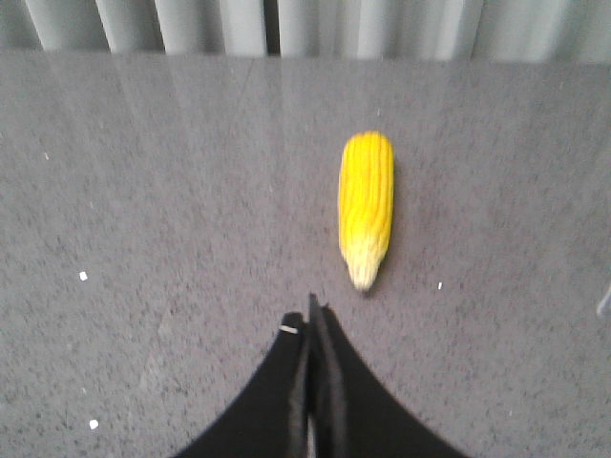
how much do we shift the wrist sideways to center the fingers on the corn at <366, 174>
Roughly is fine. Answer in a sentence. The left/right gap between the gripper fingers and the corn at <366, 174> measures 5 centimeters to the right.
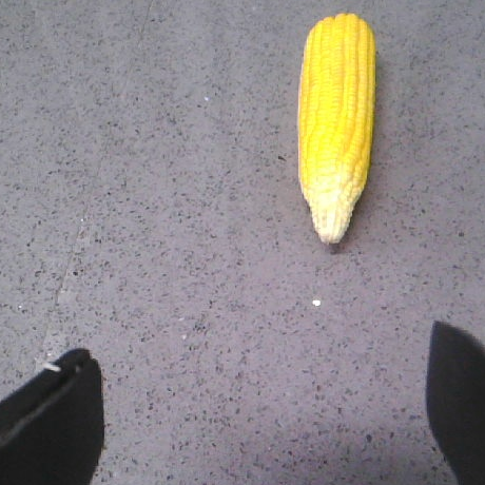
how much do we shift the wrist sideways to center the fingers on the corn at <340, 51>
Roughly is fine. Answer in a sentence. The left/right gap between the gripper fingers and the corn at <340, 51> measures 5 centimeters to the right.
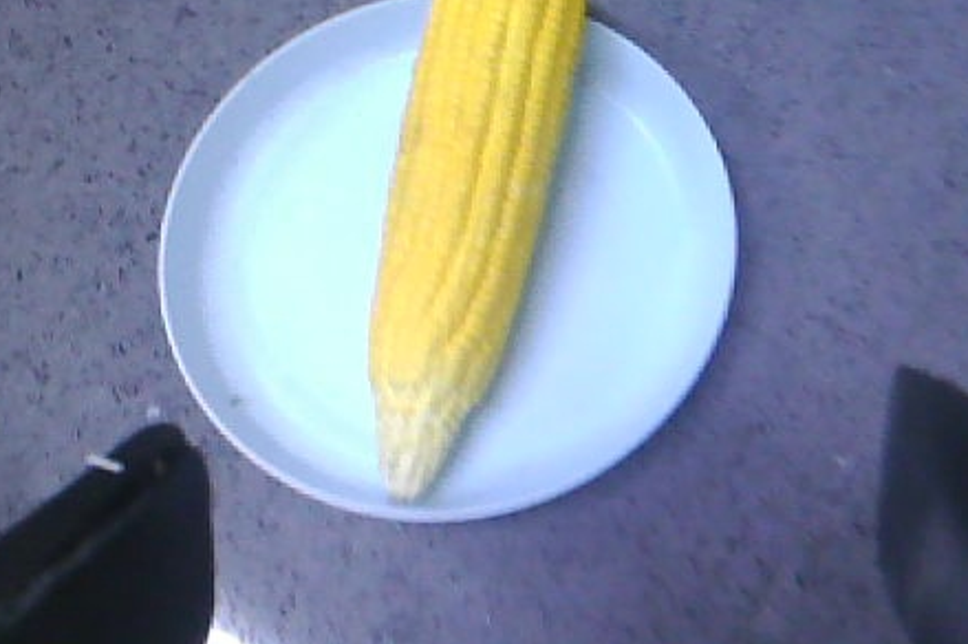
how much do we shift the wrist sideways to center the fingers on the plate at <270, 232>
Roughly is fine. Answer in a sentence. The left/right gap between the gripper fingers and the plate at <270, 232> measures 9 centimeters to the left.
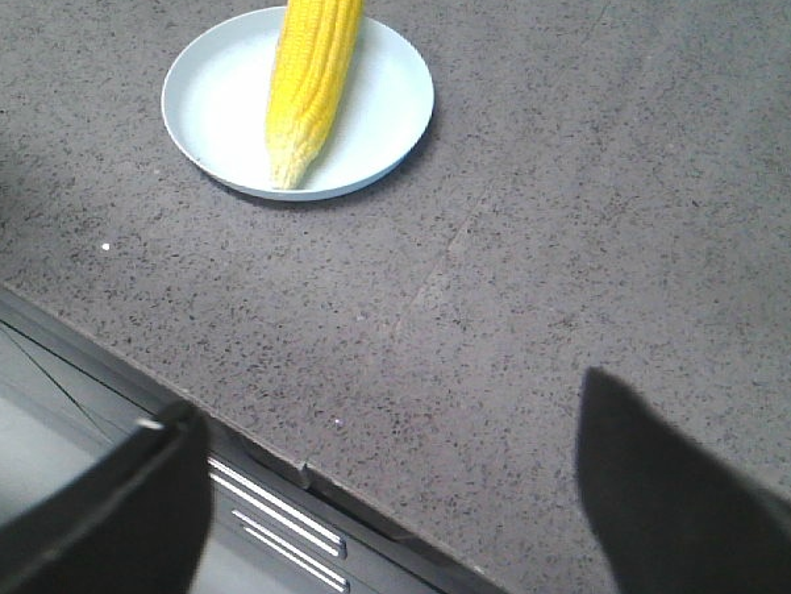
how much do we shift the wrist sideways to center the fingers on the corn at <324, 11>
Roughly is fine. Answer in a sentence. The left/right gap between the gripper fingers and the corn at <324, 11> measures 5 centimeters to the left.
